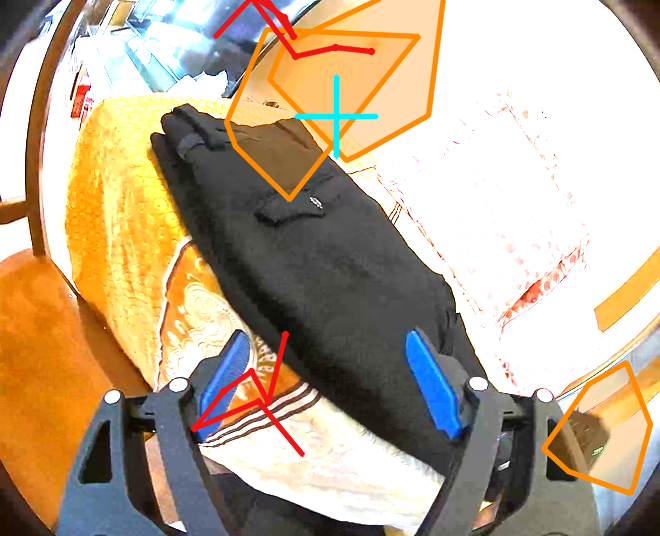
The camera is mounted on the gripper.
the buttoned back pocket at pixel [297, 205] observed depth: 0.159 metres
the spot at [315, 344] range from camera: 0.118 metres
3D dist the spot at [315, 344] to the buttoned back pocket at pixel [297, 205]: 0.088 metres
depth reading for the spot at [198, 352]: 0.143 metres
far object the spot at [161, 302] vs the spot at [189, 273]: the spot at [161, 302]
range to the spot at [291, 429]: 0.135 metres
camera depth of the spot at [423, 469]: 0.138 metres
